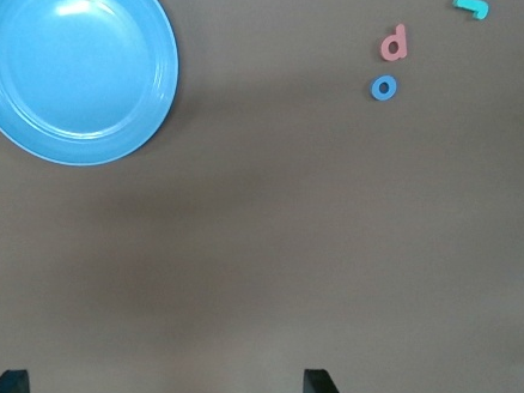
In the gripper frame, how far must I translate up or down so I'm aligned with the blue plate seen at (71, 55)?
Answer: 7.1 inches up
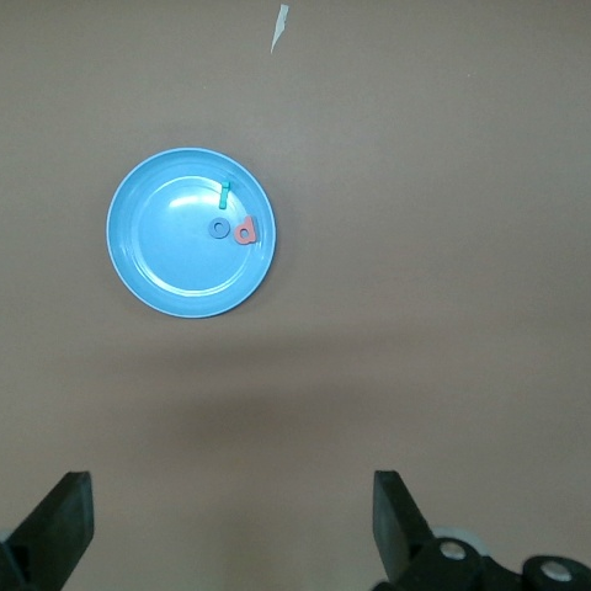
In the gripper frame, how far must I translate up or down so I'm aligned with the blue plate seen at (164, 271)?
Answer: 2.4 inches up
